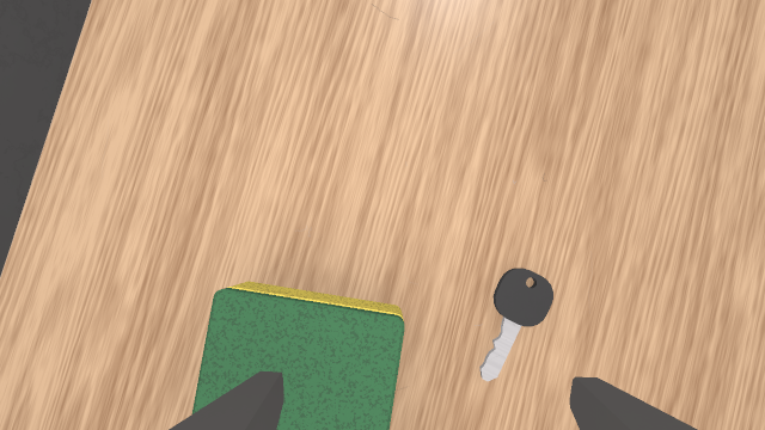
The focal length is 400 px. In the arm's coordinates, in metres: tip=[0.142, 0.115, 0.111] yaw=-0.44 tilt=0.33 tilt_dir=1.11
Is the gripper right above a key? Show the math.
Key: at (515, 313)
Where the gripper would land: (413, 338)
Error right in the picture ≈ 0.037 m
Error up in the picture ≈ 0.010 m
Picture right, in the arm's axes = (cos(yaw), sin(yaw)) = (cos(-0.44), sin(-0.44)) = (0.905, -0.426)
Picture up, in the arm's axes = (-sin(yaw), cos(yaw)) = (0.426, 0.905)
Move = error right · picture right + error up · picture up = 0.037 · (0.905, -0.426) + 0.010 · (0.426, 0.905) = (0.038, -0.007) m
New position = tip + move = (0.142, 0.115) + (0.038, -0.007) = (0.180, 0.108) m
Length of the move = √(0.038² + (-0.007)²) = 0.039 m
Lined up (within 0.02 m)? 0.039 ≥ 0.02, so no
